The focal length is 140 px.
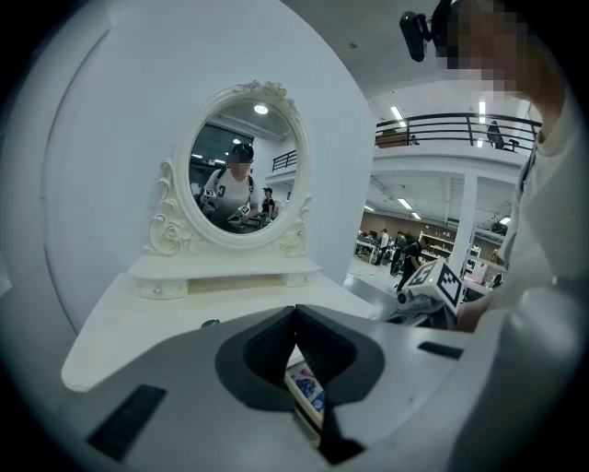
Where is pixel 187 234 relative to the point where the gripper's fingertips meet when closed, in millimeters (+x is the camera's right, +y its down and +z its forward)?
(-379, -62, 311)

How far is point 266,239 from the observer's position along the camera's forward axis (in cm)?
59.1

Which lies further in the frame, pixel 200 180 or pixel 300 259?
pixel 300 259

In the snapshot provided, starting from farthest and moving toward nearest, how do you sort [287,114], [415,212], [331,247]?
[415,212] → [331,247] → [287,114]

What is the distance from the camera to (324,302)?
20.53 inches

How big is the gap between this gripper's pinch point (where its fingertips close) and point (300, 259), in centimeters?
60.8

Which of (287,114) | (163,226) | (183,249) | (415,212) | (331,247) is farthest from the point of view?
(415,212)

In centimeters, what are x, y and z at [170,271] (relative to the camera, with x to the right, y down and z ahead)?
(-36.8, 10.4, 33.4)

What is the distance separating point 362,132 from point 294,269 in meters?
1.061

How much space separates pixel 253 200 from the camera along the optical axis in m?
0.563

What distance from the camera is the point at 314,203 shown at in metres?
0.701

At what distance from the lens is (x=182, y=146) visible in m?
0.331

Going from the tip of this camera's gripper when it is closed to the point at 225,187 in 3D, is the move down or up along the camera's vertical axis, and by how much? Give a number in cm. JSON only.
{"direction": "up", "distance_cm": 24.4}

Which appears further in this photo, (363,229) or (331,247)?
(363,229)

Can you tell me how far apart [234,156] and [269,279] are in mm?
546

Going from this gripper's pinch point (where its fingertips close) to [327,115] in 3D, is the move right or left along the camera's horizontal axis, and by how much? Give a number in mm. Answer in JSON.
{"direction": "right", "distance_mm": 177}

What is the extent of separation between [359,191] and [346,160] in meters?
0.266

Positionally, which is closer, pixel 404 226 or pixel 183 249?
pixel 183 249

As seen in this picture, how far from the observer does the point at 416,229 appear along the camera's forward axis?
156.77 inches

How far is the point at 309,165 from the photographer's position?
0.611 meters

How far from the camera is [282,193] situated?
2.047 ft

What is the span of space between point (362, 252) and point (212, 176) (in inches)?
206.59

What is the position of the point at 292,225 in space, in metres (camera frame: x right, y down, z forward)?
(-0.003, -0.055, 0.653)

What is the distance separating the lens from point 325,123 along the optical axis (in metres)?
0.605

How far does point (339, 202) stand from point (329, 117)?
0.496 meters

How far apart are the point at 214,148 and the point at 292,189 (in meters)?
0.375

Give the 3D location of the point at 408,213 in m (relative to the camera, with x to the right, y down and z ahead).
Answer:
(4.099, -0.844, 4.079)
